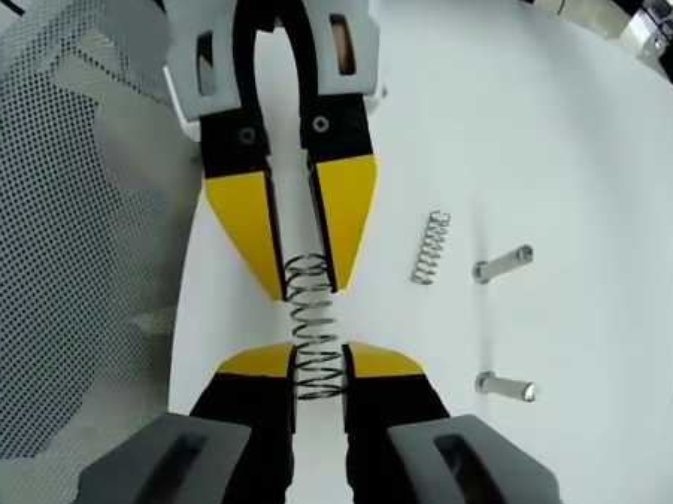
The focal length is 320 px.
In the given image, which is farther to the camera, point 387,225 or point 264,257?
point 387,225

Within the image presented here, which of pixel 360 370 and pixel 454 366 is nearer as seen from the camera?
pixel 360 370

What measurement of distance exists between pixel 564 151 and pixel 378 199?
214 mm

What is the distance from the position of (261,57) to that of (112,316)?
0.268 metres

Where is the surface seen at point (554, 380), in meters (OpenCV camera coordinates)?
(0.174, 0.109, 0.194)

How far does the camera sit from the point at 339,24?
90 mm

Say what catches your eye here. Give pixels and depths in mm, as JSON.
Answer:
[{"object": "loose spring", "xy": [430, 246], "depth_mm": 215}]

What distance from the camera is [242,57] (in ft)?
0.311

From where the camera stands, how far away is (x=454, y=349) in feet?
0.650

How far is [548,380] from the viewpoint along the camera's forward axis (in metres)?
0.193

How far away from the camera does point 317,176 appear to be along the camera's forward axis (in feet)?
0.344

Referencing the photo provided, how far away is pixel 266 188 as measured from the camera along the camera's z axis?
0.104 meters

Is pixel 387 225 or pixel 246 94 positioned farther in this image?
pixel 387 225

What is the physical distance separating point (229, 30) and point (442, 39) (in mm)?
290

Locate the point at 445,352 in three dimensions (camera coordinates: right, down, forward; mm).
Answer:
(73, 69, 198)

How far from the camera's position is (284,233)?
0.213 m

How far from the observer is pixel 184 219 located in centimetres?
27.3

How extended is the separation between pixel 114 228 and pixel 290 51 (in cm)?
22.7
